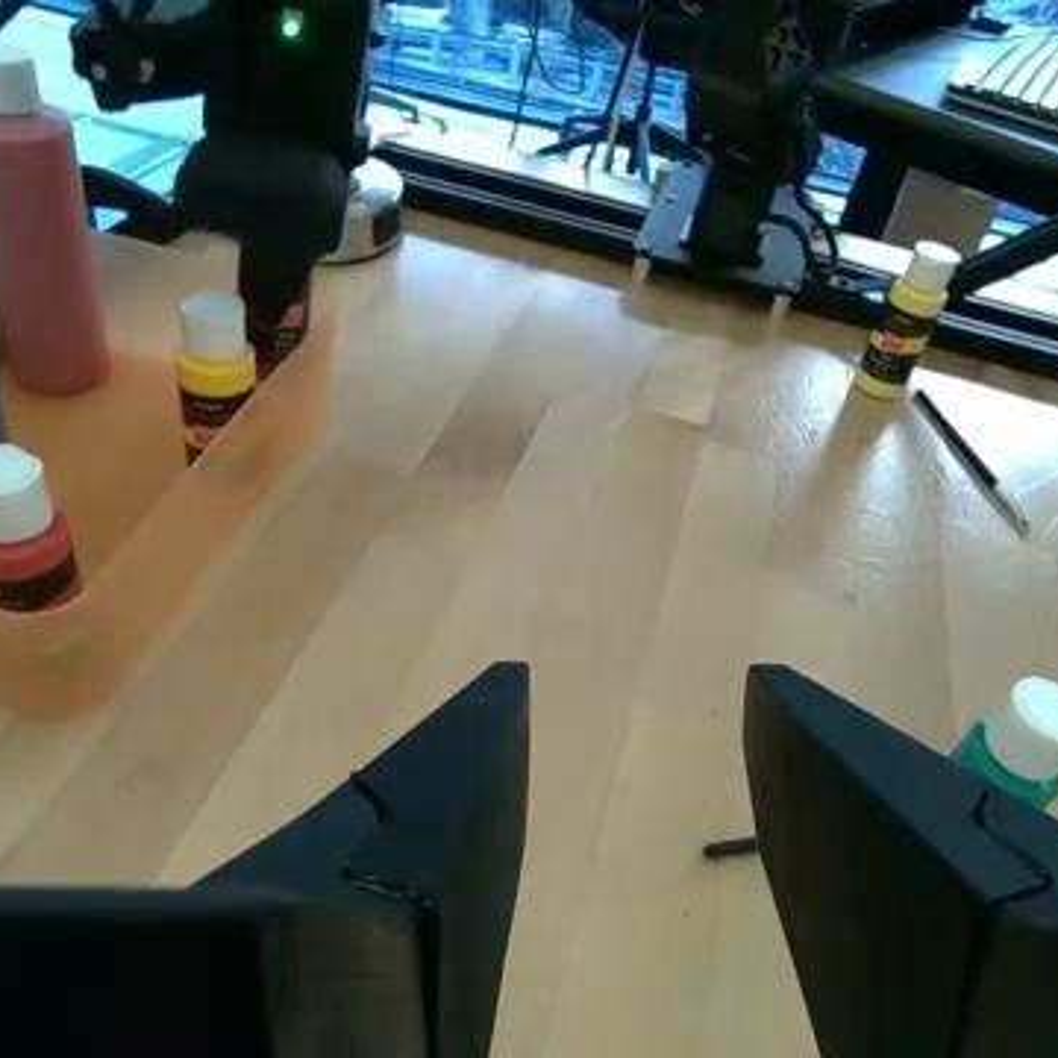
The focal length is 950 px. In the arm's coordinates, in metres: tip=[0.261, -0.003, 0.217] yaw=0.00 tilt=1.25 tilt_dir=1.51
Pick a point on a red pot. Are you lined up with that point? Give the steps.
Red pot: pixel (4, 530)
Where the gripper would land if lowered vertically: below the picture
Offset right in the picture ≈ -0.166 m
Offset up in the picture ≈ 0.169 m
Picture right, in the arm's axes = (cos(yaw), sin(yaw)) = (cos(0.00), sin(0.00)) = (1.000, 0.000)
Picture up, in the arm's axes = (-sin(yaw), cos(yaw)) = (0.000, 1.000)
Move = offset right × picture right + offset up × picture up = -0.166 × (1.000, 0.000) + 0.169 × (0.000, 1.000) = (-0.166, 0.169) m
Target = tip + move = (0.261, -0.003) + (-0.166, 0.169) = (0.095, 0.166) m
Length of the move = √((-0.166)² + 0.169²) = 0.237 m
Lined up (within 0.02 m)? 0.237 ≥ 0.02, so no
